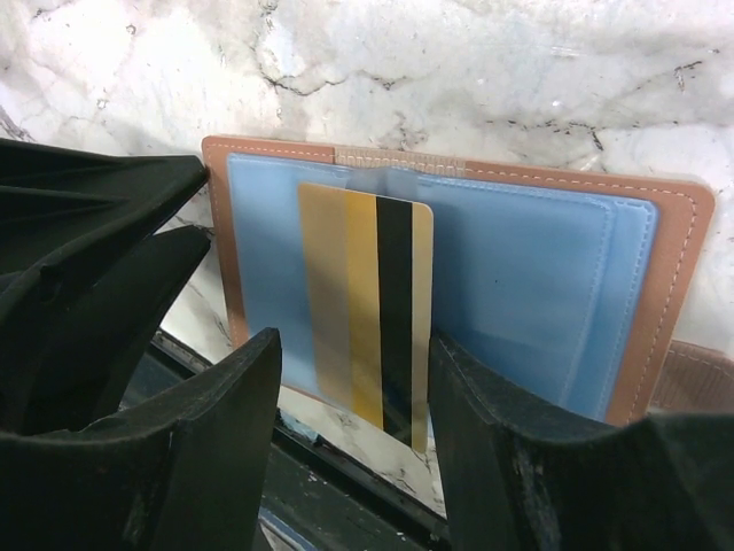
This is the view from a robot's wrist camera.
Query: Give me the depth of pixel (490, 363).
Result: 5.4 inches
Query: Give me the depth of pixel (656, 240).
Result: 4.2 inches
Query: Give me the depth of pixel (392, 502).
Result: 8.1 inches
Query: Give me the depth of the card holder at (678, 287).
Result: 4.3 inches
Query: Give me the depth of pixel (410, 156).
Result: 5.3 inches
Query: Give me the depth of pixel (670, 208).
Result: 4.1 inches
